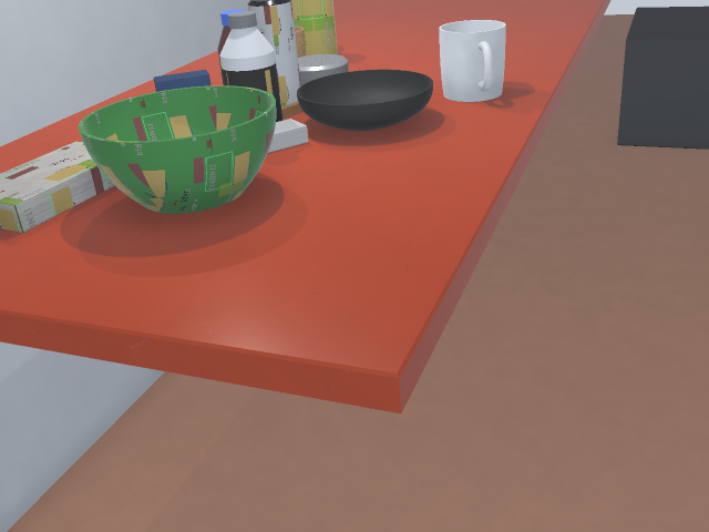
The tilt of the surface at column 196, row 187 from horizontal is 59 degrees.
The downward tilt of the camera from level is 27 degrees.
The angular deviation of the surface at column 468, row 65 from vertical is 2 degrees.
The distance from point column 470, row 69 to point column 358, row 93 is 5.5 inches.
